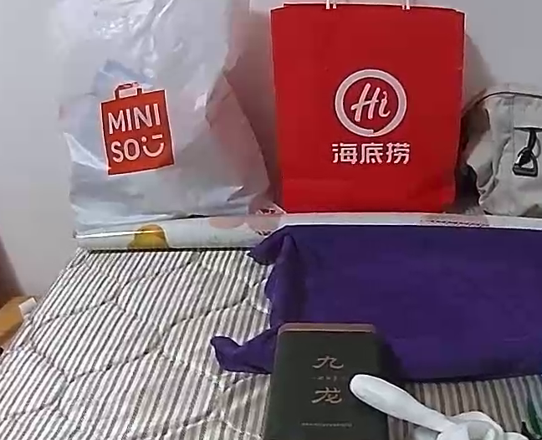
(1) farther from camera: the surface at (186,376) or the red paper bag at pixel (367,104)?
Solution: red paper bag at pixel (367,104)
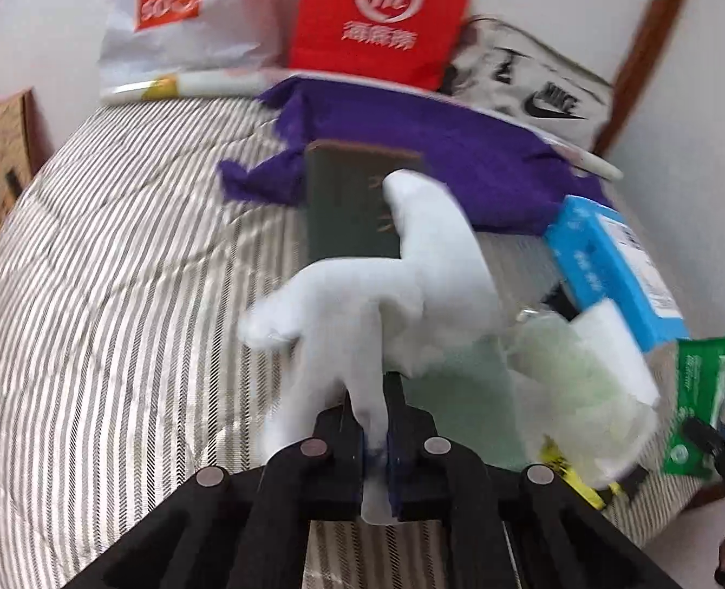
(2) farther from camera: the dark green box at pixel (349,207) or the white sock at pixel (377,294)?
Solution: dark green box
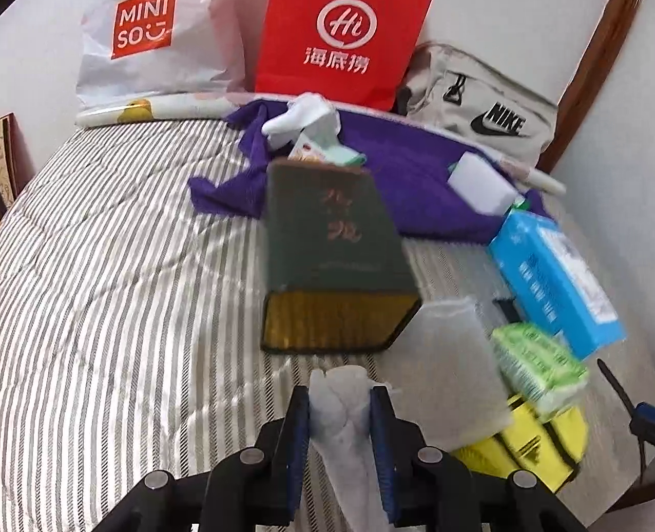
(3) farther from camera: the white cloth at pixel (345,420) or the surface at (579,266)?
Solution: surface at (579,266)
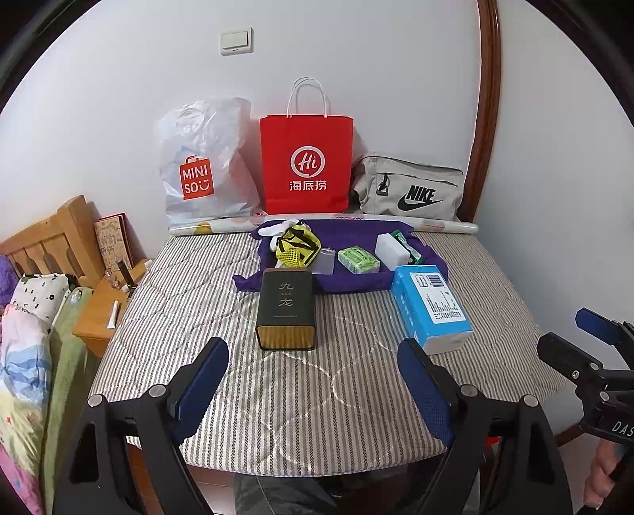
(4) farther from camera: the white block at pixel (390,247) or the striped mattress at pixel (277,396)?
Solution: white block
